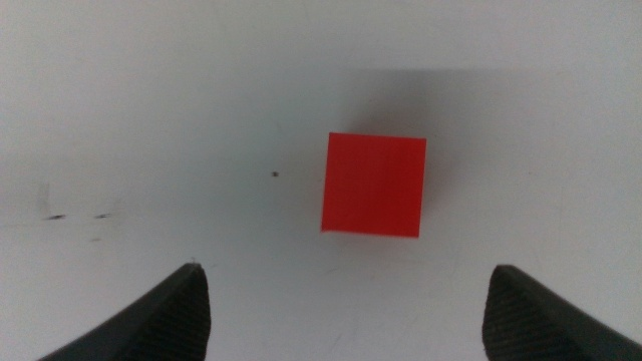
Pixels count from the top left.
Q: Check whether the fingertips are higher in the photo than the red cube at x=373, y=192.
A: No.
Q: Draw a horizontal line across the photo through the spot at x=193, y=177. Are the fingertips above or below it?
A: In the photo, the fingertips are below the spot at x=193, y=177.
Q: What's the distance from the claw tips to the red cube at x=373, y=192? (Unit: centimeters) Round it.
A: About 11 centimetres straight-line.
